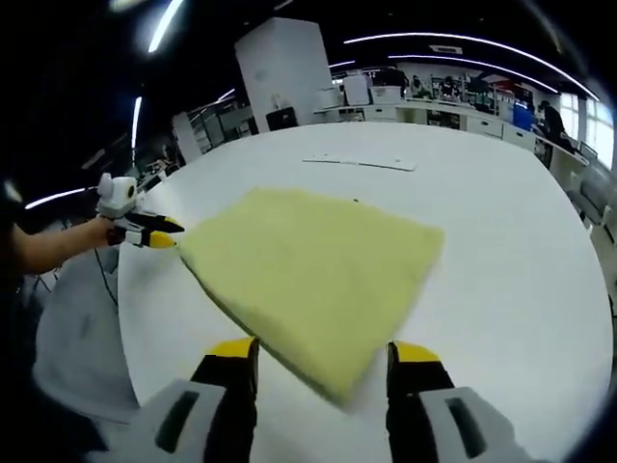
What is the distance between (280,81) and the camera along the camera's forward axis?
6.738 feet

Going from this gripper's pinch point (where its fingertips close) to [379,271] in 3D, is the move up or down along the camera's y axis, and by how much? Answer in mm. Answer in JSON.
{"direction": "up", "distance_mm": 32}

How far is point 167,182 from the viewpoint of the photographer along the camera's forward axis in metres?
1.034

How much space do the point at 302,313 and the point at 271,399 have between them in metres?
0.085

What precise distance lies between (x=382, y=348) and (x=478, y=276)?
12.8cm

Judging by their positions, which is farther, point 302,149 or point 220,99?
point 220,99

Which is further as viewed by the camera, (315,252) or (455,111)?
(455,111)

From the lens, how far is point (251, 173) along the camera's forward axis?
548 millimetres

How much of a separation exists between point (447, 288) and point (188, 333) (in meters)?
0.278

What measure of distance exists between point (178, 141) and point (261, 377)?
658.6 cm

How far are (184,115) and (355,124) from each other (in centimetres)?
610.7

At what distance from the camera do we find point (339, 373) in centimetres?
13.2

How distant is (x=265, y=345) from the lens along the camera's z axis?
16.1 centimetres

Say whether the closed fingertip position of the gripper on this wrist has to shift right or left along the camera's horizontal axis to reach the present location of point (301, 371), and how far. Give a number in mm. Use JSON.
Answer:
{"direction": "left", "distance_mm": 25}

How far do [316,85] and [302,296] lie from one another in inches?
127.76

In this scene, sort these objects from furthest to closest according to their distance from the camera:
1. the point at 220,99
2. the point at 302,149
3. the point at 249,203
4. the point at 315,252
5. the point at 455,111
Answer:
the point at 220,99 → the point at 455,111 → the point at 302,149 → the point at 249,203 → the point at 315,252

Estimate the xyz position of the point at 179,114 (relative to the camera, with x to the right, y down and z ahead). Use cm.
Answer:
(-401.9, -384.2, 388.7)

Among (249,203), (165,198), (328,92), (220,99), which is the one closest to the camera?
(249,203)

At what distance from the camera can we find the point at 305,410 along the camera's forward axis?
0.114m

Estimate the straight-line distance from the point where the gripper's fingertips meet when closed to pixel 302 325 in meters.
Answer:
0.052

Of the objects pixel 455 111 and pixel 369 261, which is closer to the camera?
pixel 369 261

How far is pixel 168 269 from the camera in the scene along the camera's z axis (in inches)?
11.08

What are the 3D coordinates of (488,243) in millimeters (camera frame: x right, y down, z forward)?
(209, -5, 188)

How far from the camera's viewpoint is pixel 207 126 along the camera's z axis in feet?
15.023

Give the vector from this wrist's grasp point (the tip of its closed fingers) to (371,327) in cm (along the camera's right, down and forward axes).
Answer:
(3.2, 1.1, 2.7)

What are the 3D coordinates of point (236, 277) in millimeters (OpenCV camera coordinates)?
(-100, 36, 231)

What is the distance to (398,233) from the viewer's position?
0.740 ft
